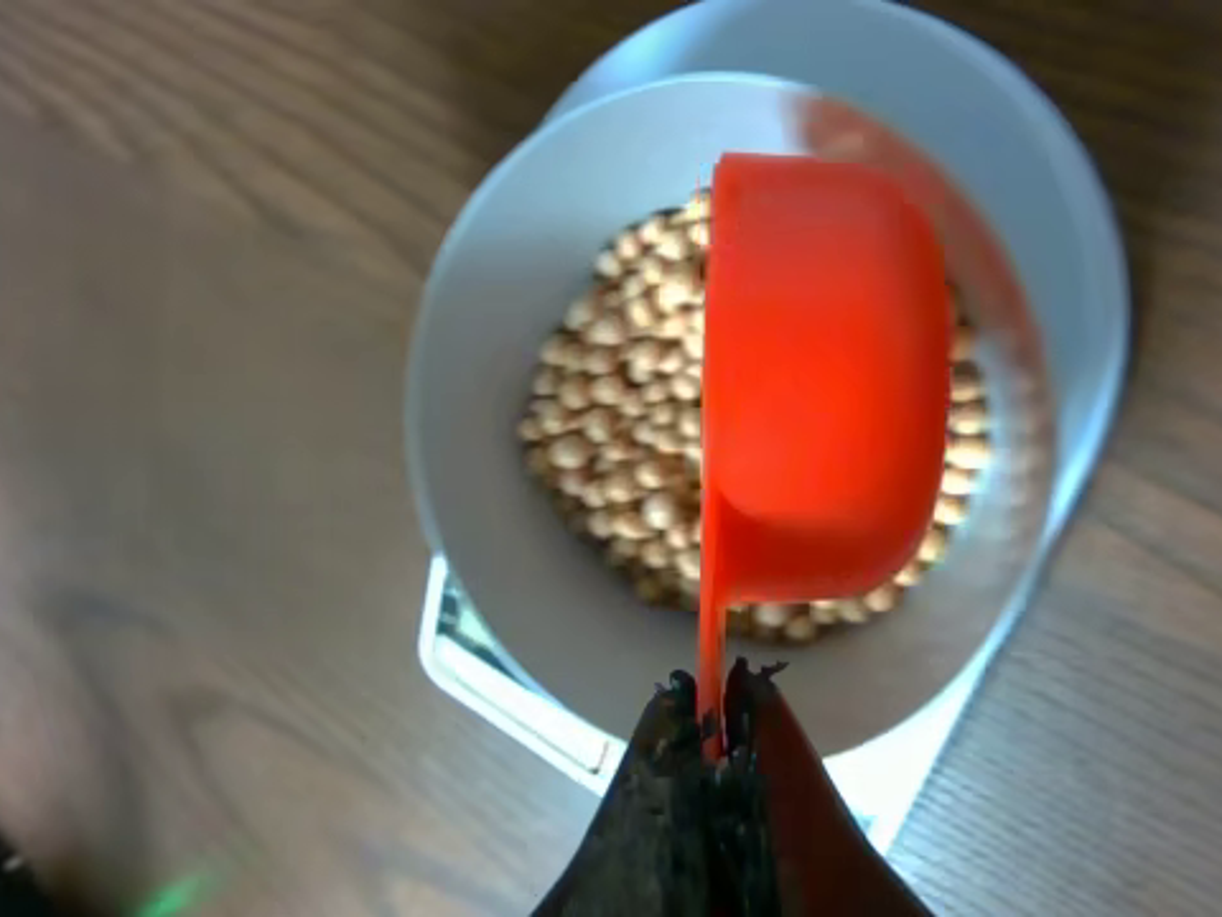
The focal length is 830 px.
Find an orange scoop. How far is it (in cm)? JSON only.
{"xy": [828, 296], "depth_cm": 9.4}
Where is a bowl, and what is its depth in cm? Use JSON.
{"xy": [612, 164], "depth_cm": 15.5}
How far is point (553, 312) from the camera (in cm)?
18.2
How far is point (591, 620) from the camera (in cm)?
17.8
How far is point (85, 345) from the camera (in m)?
0.34
